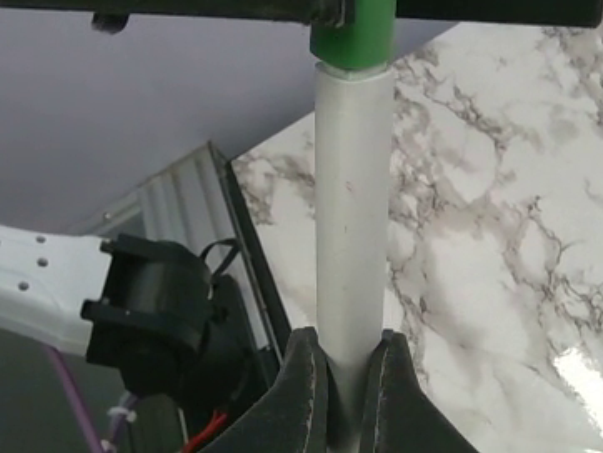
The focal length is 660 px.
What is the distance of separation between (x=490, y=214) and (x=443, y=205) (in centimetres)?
4.2

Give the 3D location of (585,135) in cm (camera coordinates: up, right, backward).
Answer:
(7.4, 22.8, -50.6)

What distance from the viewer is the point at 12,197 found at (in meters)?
0.715

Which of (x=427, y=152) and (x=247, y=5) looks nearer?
(x=247, y=5)

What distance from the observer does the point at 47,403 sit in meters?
0.606

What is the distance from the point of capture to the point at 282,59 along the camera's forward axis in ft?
2.248

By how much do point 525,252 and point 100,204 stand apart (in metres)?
0.477

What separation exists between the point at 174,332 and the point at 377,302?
31.4 cm

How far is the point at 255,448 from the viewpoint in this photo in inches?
3.29

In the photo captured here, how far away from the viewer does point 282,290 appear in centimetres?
56.0

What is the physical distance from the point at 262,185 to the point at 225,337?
0.642 ft

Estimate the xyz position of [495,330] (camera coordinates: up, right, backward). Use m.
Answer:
(-0.073, 0.136, -0.443)

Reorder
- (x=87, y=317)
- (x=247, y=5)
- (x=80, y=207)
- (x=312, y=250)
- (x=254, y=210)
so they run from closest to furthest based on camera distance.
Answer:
(x=247, y=5) → (x=87, y=317) → (x=312, y=250) → (x=254, y=210) → (x=80, y=207)

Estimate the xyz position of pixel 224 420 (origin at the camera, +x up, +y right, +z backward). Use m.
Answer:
(-0.145, -0.057, -0.493)

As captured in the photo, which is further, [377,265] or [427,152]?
[427,152]

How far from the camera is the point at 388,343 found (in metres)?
0.128

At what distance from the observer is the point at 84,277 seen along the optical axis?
41.7 centimetres

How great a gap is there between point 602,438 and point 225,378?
0.265 meters

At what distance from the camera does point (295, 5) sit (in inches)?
3.41

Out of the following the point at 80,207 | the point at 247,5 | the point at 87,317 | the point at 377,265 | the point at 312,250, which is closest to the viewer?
the point at 247,5

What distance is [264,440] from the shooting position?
8.6 centimetres

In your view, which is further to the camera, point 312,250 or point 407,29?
point 407,29

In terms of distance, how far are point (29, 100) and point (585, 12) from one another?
2.024ft
